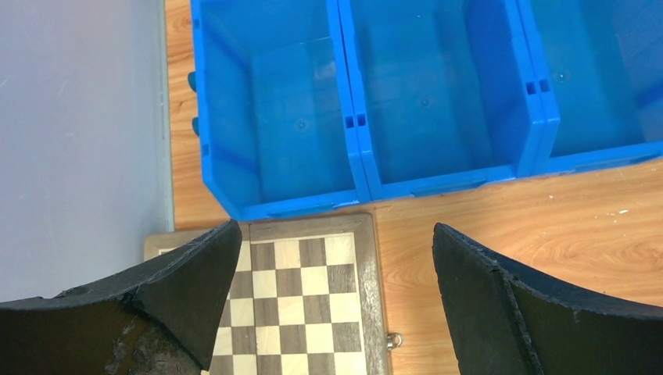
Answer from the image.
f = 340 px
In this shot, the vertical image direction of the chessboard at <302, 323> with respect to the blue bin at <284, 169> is down.
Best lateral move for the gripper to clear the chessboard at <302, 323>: right.
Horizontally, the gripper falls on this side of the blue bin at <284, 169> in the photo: right
